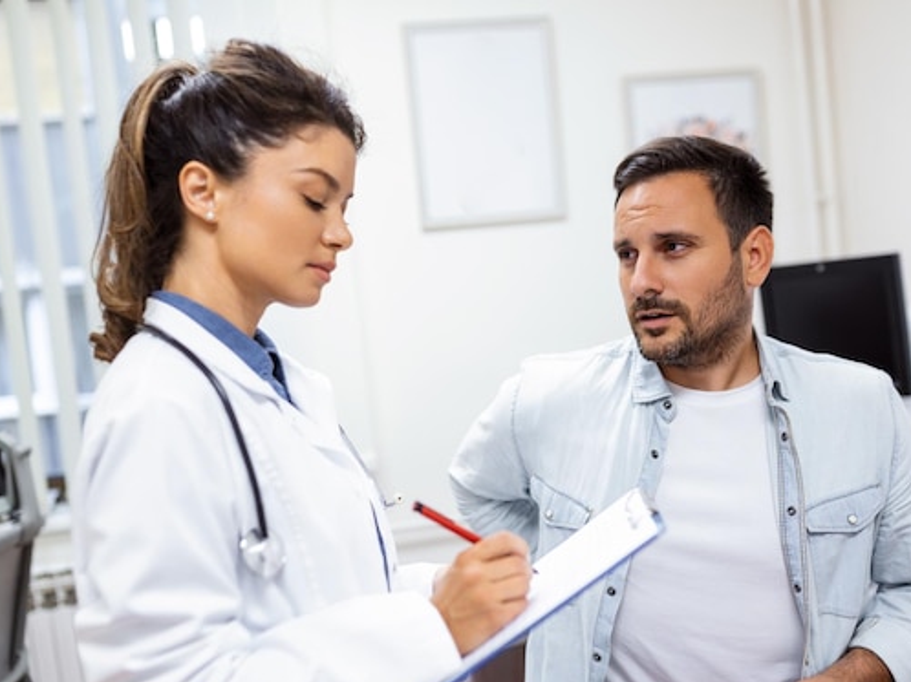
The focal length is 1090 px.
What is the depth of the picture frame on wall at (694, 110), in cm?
317.6
